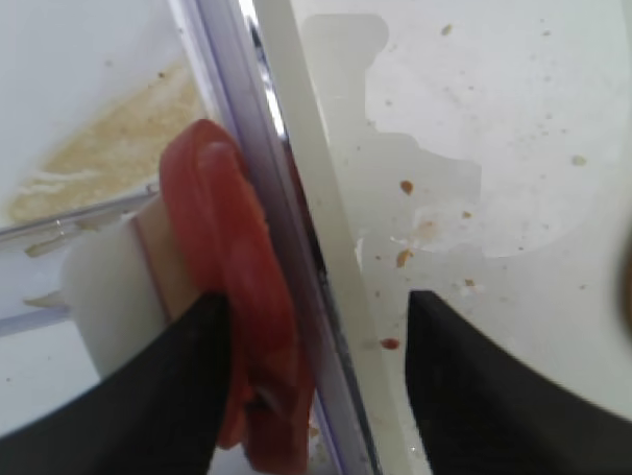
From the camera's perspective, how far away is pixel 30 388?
185 mm

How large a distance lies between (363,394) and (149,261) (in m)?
0.097

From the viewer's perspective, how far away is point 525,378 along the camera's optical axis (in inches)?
3.17

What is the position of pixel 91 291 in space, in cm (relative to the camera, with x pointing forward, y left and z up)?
(10.8, 4.7, -1.1)

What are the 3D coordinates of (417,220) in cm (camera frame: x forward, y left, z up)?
(16.0, -3.2, 0.5)

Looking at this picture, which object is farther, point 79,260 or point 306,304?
point 306,304

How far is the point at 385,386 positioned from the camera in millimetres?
181

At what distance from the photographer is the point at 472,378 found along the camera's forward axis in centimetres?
8.1

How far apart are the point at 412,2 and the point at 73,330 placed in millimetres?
150

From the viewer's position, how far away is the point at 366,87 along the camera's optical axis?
0.146 meters

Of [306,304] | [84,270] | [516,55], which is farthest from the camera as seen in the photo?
[306,304]

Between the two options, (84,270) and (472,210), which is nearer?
(84,270)

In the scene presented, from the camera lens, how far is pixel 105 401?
7.5 centimetres

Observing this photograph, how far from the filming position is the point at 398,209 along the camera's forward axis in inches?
6.26

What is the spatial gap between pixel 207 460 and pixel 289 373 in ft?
0.108

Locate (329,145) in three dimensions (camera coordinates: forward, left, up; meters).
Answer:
(0.152, -0.004, 0.028)

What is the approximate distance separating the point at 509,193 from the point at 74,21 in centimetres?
13.6

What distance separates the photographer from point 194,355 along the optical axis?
0.092 meters

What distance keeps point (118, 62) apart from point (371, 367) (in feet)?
0.413

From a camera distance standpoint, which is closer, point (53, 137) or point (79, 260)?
point (79, 260)

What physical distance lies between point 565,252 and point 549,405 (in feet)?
0.340

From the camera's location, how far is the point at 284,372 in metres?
0.129

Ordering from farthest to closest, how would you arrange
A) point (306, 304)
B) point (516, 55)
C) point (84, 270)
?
point (306, 304) → point (516, 55) → point (84, 270)
